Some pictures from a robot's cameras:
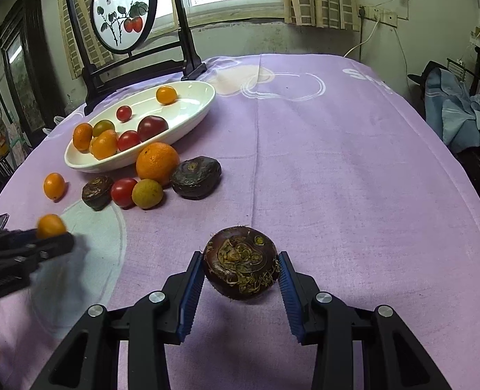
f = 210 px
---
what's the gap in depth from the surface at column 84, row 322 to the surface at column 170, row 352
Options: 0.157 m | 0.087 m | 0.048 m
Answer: 0.048 m
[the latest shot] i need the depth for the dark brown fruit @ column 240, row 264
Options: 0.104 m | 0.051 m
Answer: 0.104 m
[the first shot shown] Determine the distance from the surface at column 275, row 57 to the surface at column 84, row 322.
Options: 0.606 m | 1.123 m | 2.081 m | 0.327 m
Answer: 0.606 m
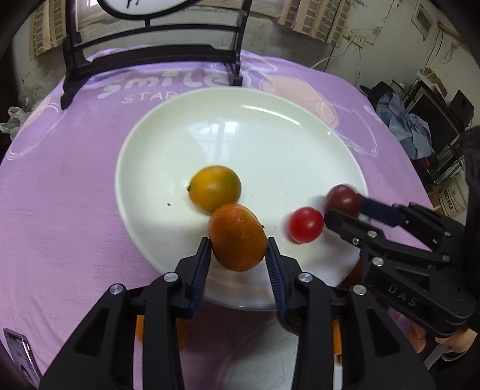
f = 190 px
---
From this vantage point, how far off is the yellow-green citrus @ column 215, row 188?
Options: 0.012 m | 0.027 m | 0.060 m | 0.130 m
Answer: 0.130 m
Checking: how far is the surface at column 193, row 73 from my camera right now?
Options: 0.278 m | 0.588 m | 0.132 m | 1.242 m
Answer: 0.278 m
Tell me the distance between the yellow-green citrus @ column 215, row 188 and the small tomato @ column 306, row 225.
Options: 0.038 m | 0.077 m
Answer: 0.077 m
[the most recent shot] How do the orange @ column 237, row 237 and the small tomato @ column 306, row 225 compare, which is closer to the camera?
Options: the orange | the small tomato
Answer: the orange
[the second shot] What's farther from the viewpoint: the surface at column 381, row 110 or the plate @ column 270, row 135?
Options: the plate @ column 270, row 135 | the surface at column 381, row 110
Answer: the surface at column 381, row 110
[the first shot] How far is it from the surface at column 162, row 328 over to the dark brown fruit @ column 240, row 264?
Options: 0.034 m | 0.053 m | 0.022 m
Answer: 0.053 m
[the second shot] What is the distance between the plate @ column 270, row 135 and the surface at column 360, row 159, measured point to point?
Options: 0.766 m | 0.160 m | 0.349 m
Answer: 0.160 m
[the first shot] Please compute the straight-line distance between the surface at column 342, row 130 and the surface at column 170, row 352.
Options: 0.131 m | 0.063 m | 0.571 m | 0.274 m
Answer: 0.274 m
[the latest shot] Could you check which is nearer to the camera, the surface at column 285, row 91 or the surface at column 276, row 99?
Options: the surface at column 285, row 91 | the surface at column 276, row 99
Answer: the surface at column 276, row 99
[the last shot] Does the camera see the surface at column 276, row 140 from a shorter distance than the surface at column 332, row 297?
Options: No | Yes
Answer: No
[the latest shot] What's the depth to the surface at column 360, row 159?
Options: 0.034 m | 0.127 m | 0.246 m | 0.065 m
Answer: 0.246 m
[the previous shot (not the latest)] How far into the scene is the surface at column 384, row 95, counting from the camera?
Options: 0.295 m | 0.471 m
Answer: 0.295 m
